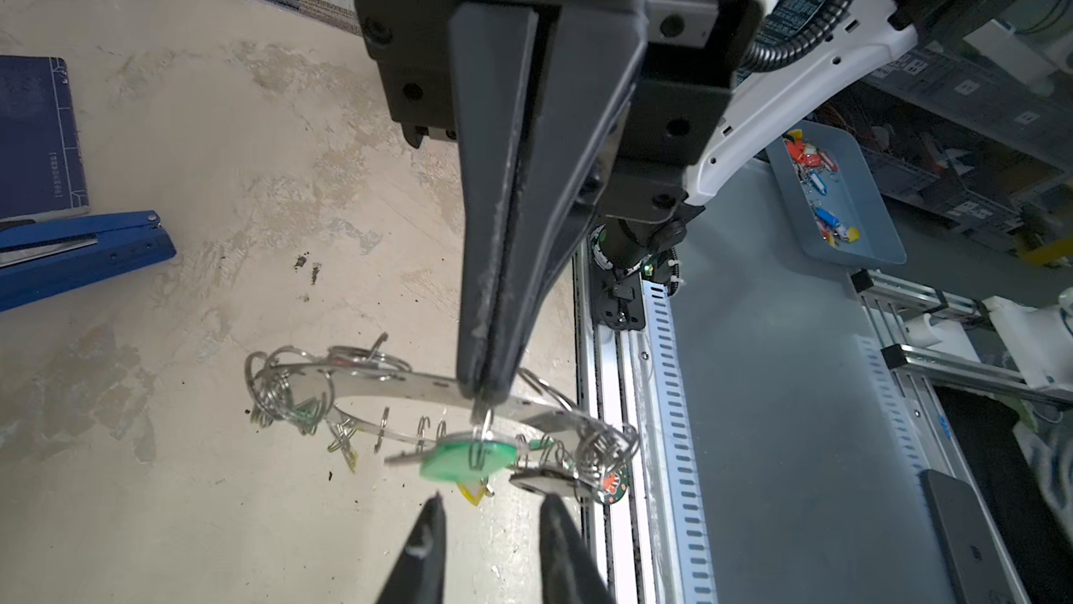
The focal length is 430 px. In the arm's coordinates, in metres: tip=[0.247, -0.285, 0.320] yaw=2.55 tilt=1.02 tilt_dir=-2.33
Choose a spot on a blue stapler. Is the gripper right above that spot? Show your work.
Blue stapler: pixel (9, 263)
Spot straight below the gripper: (384, 534)
Gap right in the image ≈ -0.309 m
Gap up in the image ≈ 0.169 m
Image right, in the arm's axes = (cos(yaw), sin(yaw)) = (cos(2.55), sin(2.55)) = (-0.830, 0.558)
Image up, in the arm's axes = (-sin(yaw), cos(yaw)) = (-0.558, -0.830)
Move = gap right · image right + gap up · image up = -0.309 · (-0.830, 0.558) + 0.169 · (-0.558, -0.830) = (0.162, -0.313) m
New position = tip + move = (0.247, -0.285) + (0.162, -0.313) = (0.409, -0.598) m
Distance to move = √(0.162² + (-0.313)²) = 0.352 m
Lined up (within 0.02 m)? 0.352 ≥ 0.02, so no
